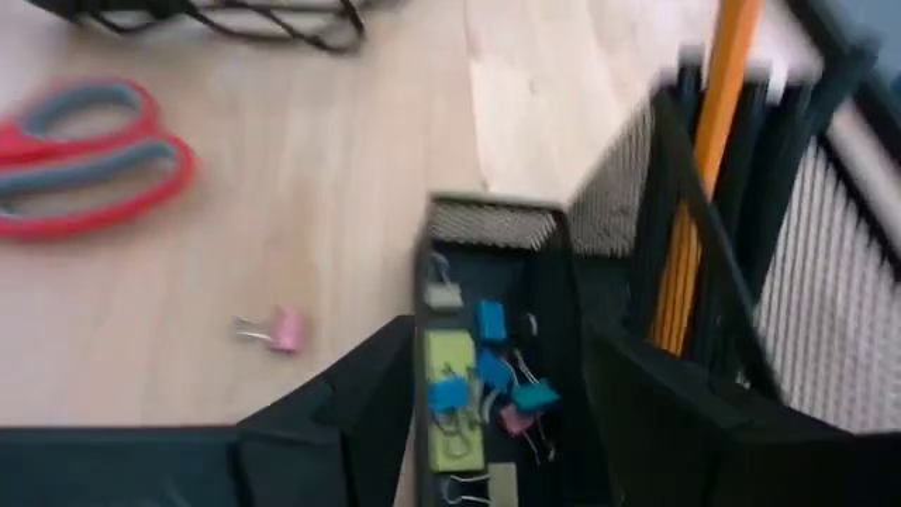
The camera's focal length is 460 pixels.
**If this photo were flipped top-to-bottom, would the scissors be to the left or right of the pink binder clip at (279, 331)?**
left

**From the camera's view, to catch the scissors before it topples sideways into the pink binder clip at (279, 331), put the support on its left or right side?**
right

